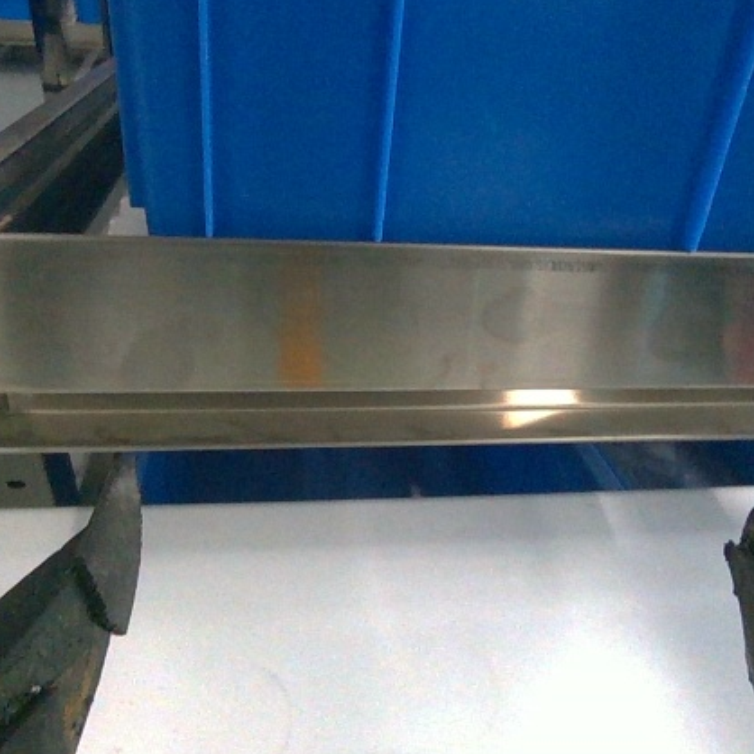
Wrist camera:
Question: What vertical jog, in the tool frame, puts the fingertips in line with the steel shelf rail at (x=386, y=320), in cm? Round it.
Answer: 6 cm down.

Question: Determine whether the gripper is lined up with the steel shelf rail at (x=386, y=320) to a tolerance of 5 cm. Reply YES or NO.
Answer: NO.

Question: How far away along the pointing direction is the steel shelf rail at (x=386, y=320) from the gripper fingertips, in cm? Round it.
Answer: Approx. 20 cm.

